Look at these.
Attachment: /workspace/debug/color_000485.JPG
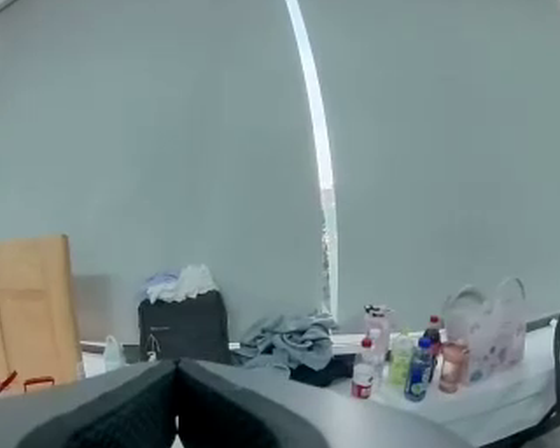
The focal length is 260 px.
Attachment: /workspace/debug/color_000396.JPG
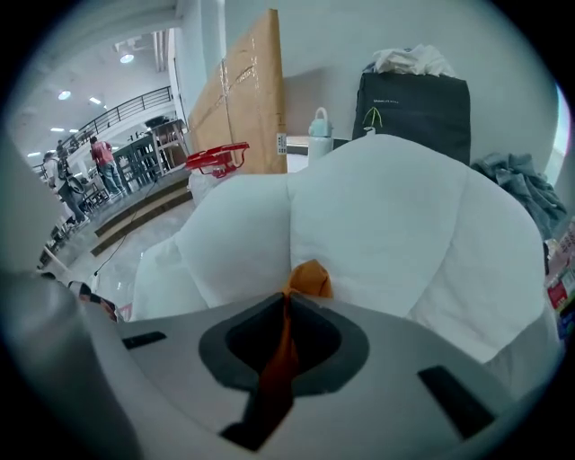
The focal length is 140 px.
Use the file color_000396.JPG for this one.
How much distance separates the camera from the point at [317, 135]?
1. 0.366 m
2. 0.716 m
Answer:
1.
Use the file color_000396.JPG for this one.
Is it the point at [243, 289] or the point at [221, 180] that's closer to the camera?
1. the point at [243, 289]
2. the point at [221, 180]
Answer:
1.
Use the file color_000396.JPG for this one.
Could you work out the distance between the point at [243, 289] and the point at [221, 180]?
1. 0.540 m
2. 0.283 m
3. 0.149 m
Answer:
2.
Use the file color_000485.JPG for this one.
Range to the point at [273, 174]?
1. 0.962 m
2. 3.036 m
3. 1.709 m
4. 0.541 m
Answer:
1.
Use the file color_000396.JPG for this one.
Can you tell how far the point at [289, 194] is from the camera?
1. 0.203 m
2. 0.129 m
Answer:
1.
